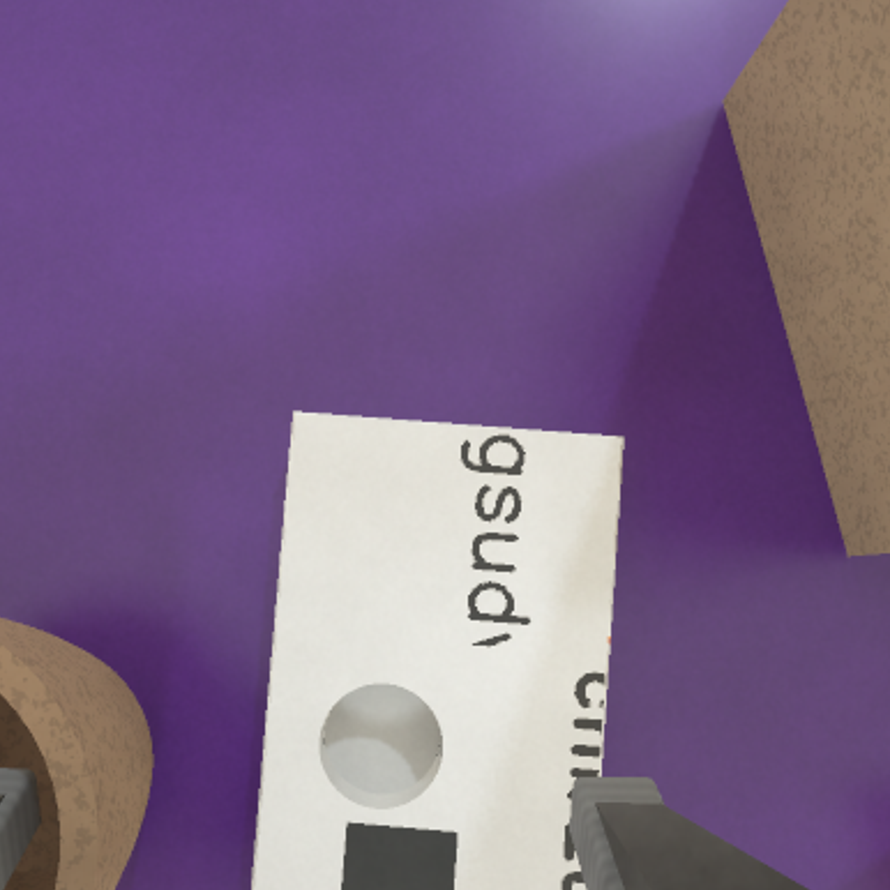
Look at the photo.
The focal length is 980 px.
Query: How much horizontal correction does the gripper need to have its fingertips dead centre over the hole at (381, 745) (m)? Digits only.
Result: 0.01
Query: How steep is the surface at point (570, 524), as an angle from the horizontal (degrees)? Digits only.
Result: 0
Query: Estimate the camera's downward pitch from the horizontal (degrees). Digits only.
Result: 81
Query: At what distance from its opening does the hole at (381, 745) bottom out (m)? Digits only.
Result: 0.01
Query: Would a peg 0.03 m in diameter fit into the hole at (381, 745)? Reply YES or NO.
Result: NO
